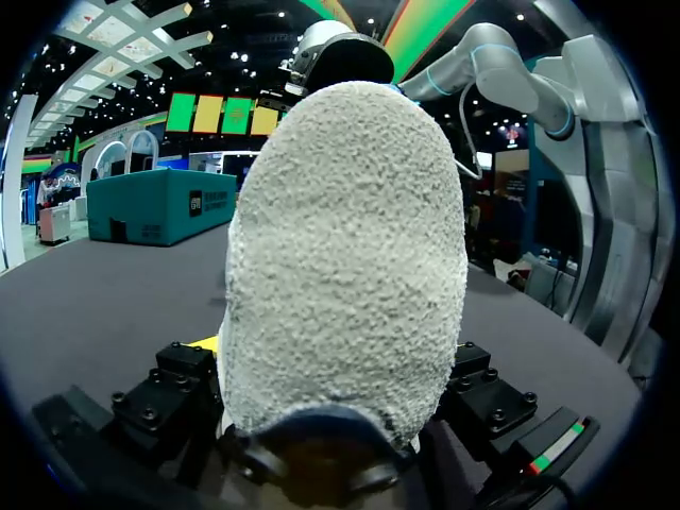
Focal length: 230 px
What's the distance from my viewpoint to the surface at 173,111 in meters? Use a full sentence. -> The range from the camera to the surface at 173,111 is 3.80 metres.
I'm wondering how far the surface at 173,111 is from the surface at 381,211. Answer in meters. Reply in plain English. -> Straight-line distance, the surface at 381,211 to the surface at 173,111: 6.57 metres.
Along the viewing direction, how far away is the surface at 180,123 in meters? Use a full sentence. -> The depth of the surface at 180,123 is 4.01 metres.
Tell me if the surface at 140,242 is farther away than the surface at 248,74. True or false? -> False
I want to know how far the surface at 140,242 is from the surface at 397,226. Answer in meters. Use a full sentence. -> The segment joining the surface at 140,242 and the surface at 397,226 has a length of 0.47 metres.
Range to the surface at 381,211 in meters? Use a full sentence. -> The surface at 381,211 appears at a camera distance of 0.05 metres.
